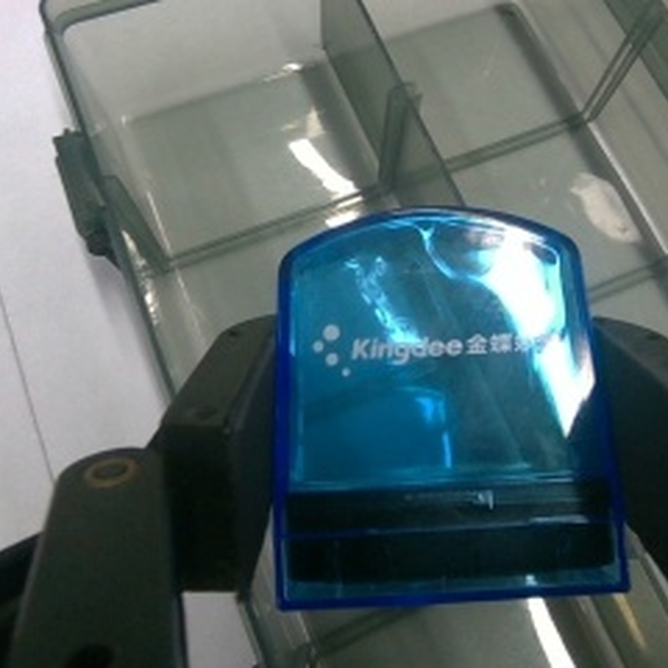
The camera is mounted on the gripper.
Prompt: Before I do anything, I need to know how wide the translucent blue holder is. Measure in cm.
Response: 4.4

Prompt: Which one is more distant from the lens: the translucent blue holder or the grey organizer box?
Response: grey organizer box

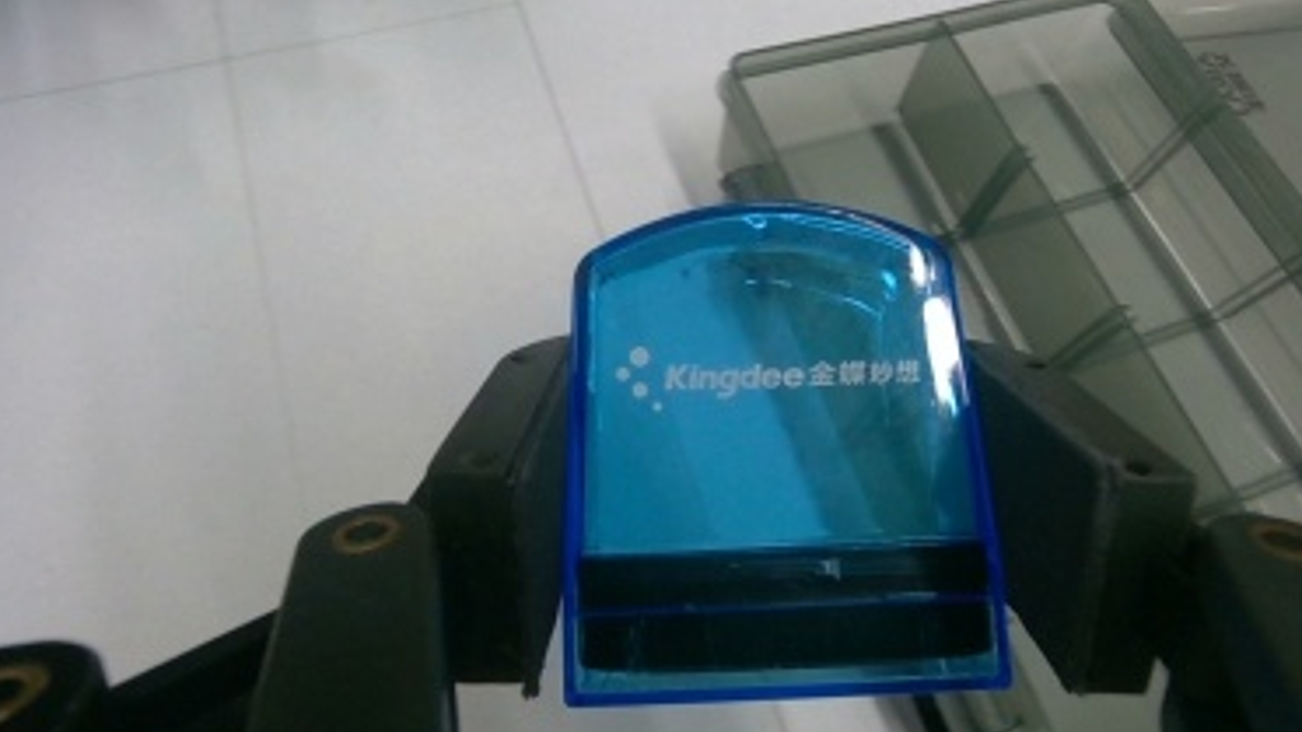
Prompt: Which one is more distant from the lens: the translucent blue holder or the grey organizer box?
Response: grey organizer box

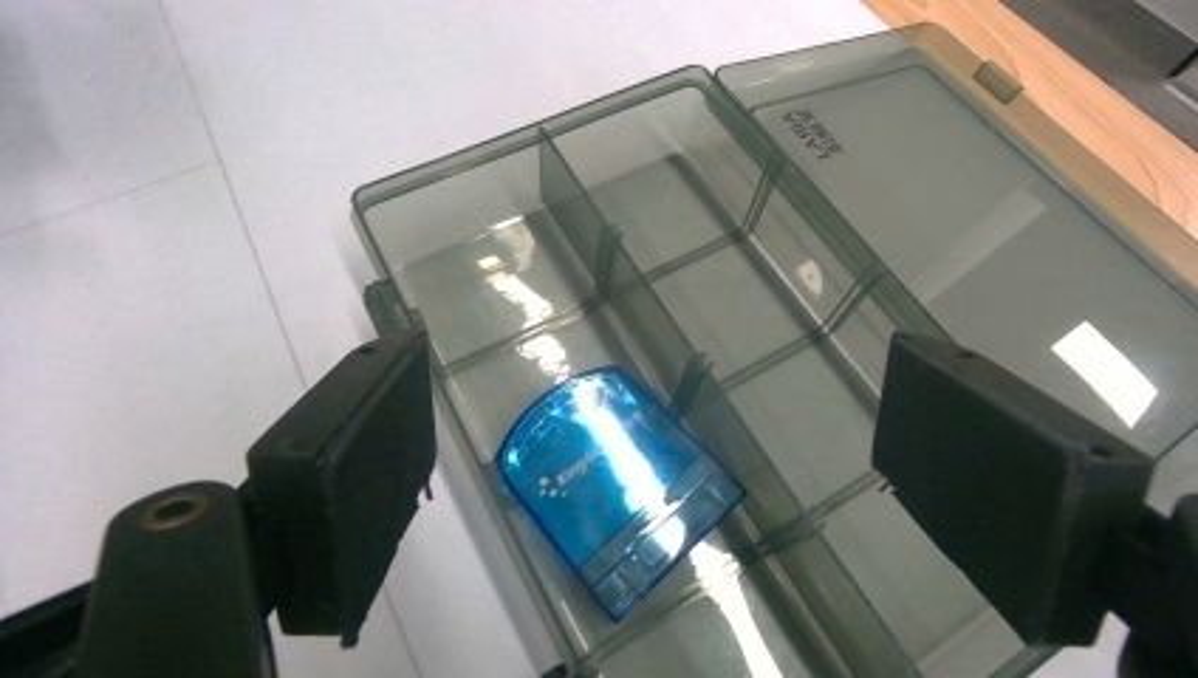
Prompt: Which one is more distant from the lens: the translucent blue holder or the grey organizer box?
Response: grey organizer box

